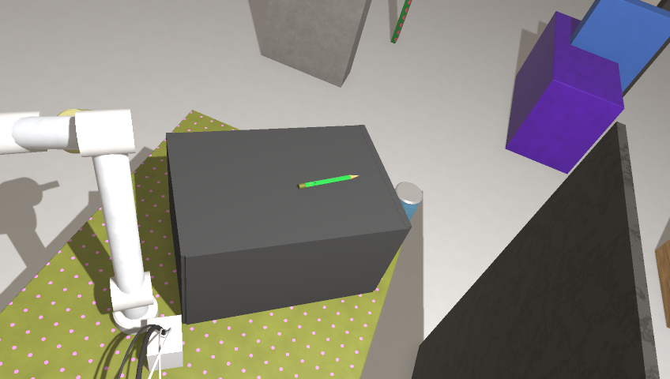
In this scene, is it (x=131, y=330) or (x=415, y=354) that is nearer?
(x=131, y=330)

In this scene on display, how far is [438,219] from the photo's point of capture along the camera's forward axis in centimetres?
236.5

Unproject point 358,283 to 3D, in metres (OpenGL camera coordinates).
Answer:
(0.053, -0.213, -1.091)

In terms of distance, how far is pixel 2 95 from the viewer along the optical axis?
2253mm

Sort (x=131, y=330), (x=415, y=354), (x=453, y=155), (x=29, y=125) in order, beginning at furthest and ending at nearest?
(x=453, y=155)
(x=415, y=354)
(x=131, y=330)
(x=29, y=125)

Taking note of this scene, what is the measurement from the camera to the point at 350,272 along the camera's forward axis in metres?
1.035

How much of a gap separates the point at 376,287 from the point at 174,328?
46.5 centimetres

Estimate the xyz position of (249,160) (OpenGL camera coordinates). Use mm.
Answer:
(-173, 58, -978)

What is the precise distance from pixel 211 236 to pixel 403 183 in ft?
1.887

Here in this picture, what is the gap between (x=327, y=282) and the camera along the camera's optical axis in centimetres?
103.8

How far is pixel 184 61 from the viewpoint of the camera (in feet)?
8.887

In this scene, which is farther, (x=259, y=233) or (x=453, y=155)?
(x=453, y=155)

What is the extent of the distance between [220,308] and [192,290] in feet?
0.363

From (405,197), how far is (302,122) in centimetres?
146.9

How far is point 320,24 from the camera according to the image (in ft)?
8.644

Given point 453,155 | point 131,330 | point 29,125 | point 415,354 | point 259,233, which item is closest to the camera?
point 29,125

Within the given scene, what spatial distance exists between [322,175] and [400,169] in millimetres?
1585

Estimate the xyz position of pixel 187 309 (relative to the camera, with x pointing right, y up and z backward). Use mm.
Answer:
(-290, -237, -952)

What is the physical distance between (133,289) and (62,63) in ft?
6.826

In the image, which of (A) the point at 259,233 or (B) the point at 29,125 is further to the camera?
(A) the point at 259,233

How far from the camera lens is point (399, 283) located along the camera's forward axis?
2.074 m

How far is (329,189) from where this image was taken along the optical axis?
3.206 ft

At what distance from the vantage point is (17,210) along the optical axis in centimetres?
189.7
